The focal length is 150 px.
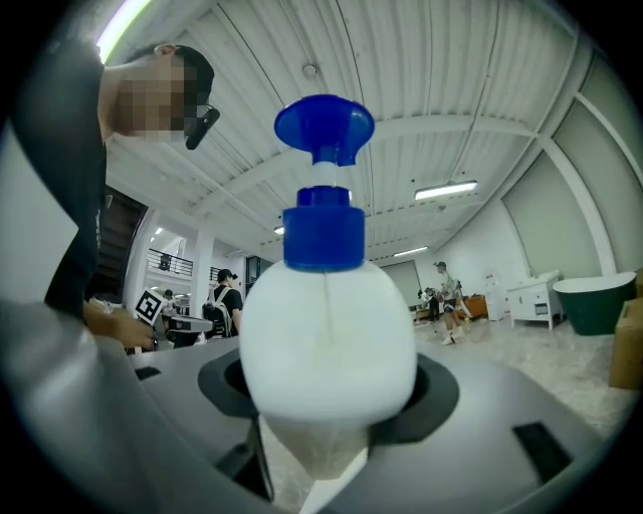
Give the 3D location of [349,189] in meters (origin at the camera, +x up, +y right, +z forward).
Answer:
(1.093, 0.377, 2.285)

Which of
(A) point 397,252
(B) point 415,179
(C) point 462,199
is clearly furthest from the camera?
(A) point 397,252

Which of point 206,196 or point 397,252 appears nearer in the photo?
point 206,196

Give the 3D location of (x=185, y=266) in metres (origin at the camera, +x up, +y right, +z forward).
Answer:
(-0.442, -6.858, 5.857)

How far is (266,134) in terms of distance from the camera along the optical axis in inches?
50.69

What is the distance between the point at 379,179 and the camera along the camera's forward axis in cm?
211.6

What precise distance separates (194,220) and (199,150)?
1.264 m

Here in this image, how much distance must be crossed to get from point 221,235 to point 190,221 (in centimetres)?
64.6

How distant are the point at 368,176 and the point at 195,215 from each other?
9.184ft

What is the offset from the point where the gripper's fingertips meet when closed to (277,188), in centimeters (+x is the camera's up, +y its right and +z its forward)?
(107.5, -69.5, 195.7)

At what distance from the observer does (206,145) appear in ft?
3.889

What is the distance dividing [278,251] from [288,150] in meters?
3.048

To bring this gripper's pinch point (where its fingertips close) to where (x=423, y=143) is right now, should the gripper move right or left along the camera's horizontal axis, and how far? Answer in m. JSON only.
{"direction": "right", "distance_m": 1.279}

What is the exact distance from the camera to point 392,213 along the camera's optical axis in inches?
115.99

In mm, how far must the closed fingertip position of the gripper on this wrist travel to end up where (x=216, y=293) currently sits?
1935

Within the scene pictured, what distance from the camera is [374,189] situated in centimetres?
232.9

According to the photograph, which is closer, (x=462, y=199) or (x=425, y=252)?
(x=462, y=199)

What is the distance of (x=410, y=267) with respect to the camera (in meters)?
5.774

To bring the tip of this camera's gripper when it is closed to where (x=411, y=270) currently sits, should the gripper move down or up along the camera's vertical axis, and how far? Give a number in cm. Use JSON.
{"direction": "down", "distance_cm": 48.2}

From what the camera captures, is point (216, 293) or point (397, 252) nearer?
point (216, 293)

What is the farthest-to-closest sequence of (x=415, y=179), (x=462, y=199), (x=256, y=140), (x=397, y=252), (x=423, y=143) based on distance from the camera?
(x=397, y=252) → (x=462, y=199) → (x=415, y=179) → (x=423, y=143) → (x=256, y=140)

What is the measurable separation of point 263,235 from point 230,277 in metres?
1.730

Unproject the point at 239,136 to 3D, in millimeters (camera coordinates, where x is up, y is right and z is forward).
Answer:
(1295, -914, 1227)

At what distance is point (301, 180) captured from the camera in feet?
6.534

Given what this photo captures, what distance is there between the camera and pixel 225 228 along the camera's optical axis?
2.674 m

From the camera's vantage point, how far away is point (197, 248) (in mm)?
2106

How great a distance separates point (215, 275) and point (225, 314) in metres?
8.368
